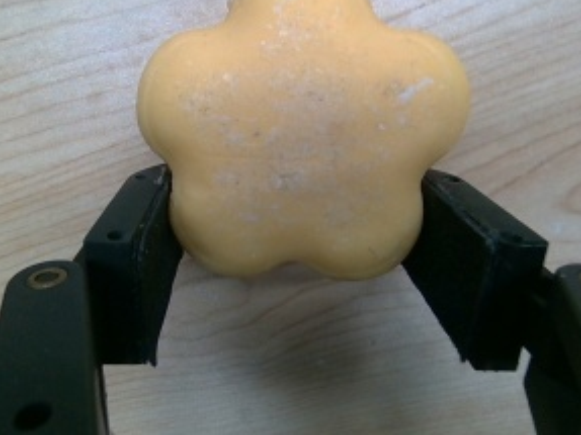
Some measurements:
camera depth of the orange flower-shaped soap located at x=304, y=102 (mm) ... 75
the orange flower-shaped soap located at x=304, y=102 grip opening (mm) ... 57
